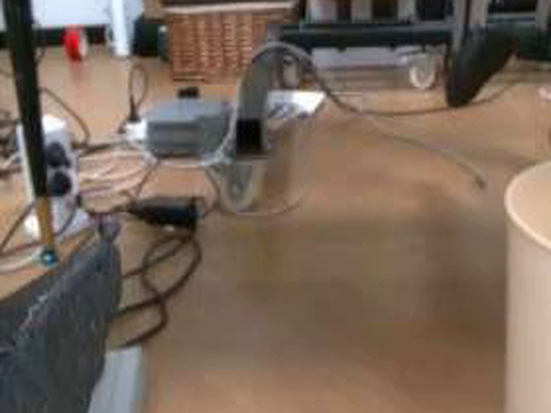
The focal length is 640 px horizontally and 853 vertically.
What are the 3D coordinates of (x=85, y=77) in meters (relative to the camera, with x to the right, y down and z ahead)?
(-0.644, -0.331, 2.270)

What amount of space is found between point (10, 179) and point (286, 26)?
84.0 cm

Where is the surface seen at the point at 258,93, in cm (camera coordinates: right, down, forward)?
(-2.8, -17.3, 132.6)

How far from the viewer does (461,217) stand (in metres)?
1.189

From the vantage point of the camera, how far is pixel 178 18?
6.705 feet

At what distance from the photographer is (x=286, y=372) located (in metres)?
0.845

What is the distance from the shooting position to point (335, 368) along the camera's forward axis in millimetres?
846

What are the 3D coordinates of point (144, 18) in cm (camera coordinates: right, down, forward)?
(-47.1, -51.7, 241.7)

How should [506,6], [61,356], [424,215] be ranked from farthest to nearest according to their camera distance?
[506,6] > [424,215] > [61,356]

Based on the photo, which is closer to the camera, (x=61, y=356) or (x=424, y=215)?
(x=61, y=356)

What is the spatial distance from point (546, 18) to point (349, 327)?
695 millimetres

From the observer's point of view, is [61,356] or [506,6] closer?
[61,356]

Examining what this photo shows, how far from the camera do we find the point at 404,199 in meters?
1.263

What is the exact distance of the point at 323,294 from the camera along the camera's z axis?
1.000m

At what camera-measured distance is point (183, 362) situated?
0.887 metres

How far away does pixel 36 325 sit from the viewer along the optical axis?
93 mm

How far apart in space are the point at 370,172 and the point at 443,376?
2.035ft

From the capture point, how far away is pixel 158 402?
0.822 metres

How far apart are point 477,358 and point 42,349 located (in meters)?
0.814

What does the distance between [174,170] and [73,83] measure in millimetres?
890

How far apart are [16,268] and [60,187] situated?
13.0 centimetres

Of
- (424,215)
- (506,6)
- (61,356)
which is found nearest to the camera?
(61,356)
